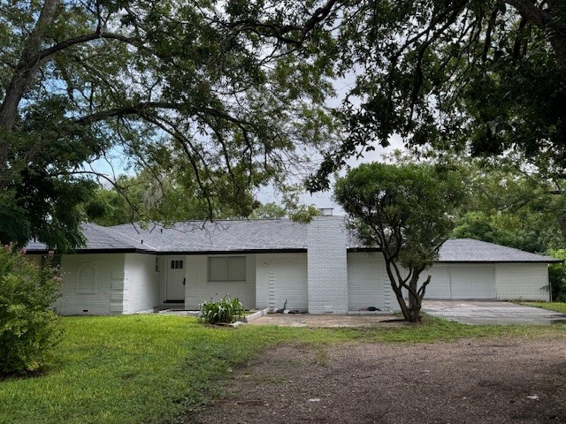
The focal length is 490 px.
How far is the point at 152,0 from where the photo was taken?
8297 millimetres

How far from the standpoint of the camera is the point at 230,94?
948 cm

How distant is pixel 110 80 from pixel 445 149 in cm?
849

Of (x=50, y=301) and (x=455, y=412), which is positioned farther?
(x=50, y=301)

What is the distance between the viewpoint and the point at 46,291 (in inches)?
310

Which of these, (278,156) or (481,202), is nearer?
(278,156)

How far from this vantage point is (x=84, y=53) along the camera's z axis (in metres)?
13.1

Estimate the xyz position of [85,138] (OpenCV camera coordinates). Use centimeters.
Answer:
(-454, -170, 1134)

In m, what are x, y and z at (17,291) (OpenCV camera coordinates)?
(-4.04, 1.20, 7.52)

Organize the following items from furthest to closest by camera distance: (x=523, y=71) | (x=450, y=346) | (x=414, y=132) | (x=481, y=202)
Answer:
(x=481, y=202) > (x=450, y=346) > (x=414, y=132) > (x=523, y=71)

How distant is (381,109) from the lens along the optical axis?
27.2ft

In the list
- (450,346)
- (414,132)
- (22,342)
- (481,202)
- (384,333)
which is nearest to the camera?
(22,342)

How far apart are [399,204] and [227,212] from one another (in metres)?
5.24

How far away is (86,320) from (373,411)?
1264cm

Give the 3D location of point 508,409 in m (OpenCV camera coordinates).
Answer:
(2.57, 2.26, 5.64)

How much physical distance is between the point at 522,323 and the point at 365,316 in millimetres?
5393

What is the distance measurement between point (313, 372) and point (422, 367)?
1.94 metres

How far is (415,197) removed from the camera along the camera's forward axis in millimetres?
14602

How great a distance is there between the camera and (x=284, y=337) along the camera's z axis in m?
12.5

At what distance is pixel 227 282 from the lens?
854 inches

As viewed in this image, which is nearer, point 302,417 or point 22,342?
point 302,417

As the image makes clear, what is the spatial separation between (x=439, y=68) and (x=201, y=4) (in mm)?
5004

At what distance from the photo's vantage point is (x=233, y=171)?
43.5 ft
